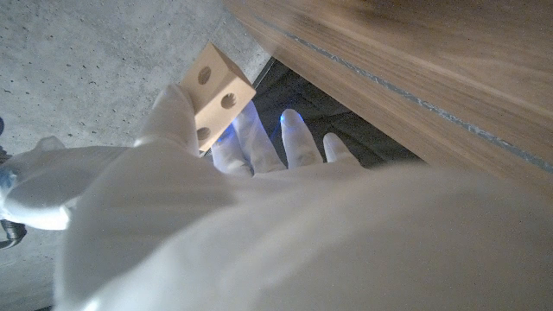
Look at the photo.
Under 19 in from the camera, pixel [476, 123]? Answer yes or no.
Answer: Yes.
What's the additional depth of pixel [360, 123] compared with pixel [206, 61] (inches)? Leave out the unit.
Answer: 17.0
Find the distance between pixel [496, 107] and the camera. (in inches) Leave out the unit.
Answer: 6.6
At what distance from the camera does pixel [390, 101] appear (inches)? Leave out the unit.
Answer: 12.4
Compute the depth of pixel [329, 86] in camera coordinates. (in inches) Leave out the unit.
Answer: 20.0
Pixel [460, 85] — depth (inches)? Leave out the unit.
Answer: 6.9
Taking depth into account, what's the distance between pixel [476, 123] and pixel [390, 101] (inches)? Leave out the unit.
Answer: 4.9
